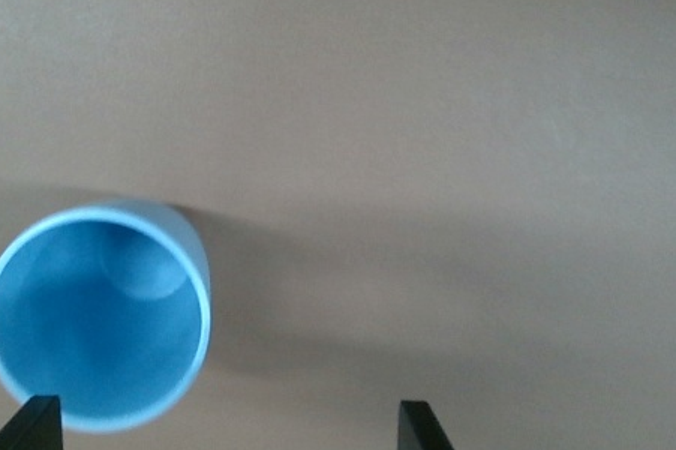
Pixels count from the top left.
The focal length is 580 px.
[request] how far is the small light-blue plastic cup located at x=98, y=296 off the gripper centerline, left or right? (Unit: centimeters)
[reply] left 7 centimeters
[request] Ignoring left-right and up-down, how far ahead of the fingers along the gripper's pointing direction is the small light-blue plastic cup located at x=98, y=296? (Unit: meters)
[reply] 0.12 meters
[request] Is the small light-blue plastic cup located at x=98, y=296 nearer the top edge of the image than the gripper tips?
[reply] yes
